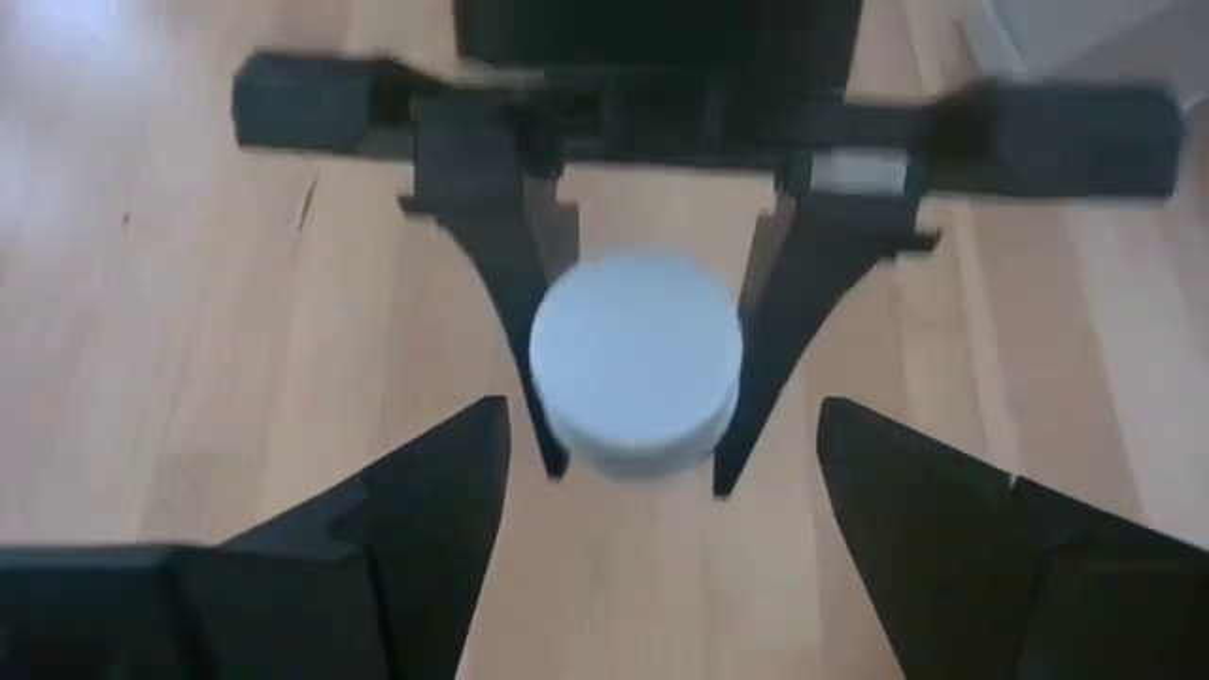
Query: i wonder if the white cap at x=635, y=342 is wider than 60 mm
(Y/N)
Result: N
